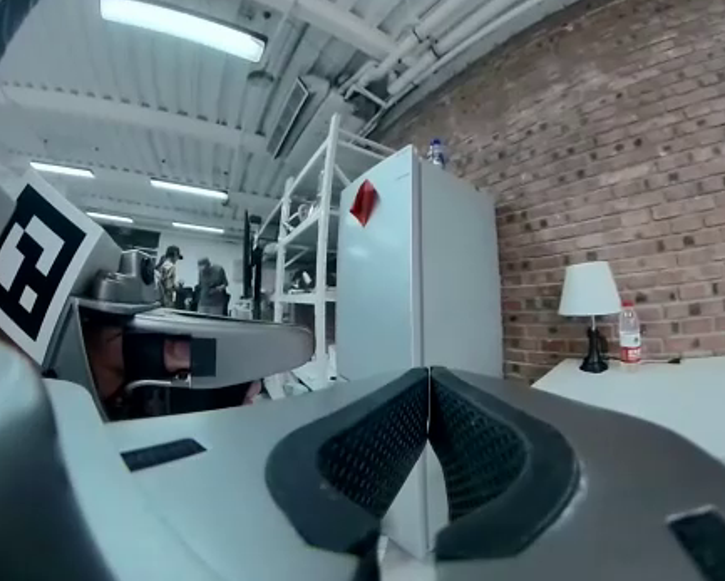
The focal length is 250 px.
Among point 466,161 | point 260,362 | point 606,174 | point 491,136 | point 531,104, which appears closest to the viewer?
point 260,362

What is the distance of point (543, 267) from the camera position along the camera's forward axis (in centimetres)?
87.5

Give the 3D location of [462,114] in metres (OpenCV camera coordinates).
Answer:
(0.566, -1.060, 1.219)

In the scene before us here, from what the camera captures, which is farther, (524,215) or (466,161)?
(466,161)

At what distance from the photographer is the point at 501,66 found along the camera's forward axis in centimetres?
95.0

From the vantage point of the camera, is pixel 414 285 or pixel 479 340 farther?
pixel 479 340

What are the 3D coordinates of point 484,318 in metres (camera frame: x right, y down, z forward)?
(0.473, 0.125, 0.932)

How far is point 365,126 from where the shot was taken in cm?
197.1

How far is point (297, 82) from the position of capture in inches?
65.02

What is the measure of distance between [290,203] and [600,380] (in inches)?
86.06

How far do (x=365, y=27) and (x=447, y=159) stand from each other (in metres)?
1.13

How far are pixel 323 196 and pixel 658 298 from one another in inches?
57.13

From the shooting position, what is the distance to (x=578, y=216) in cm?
72.6

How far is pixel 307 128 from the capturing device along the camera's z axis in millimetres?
2122

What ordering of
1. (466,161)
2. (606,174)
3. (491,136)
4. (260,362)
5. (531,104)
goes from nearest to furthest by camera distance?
1. (260,362)
2. (606,174)
3. (531,104)
4. (491,136)
5. (466,161)

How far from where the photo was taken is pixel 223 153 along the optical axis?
3113 mm

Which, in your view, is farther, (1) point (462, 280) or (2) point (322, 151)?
(2) point (322, 151)

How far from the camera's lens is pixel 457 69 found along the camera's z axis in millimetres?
1224

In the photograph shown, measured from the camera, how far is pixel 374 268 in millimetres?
888

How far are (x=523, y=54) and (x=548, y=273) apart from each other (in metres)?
1.22

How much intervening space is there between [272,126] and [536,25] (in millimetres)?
2736

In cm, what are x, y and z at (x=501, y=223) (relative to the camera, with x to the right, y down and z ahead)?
(64.7, -30.6, 104.4)

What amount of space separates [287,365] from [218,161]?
13.843 ft
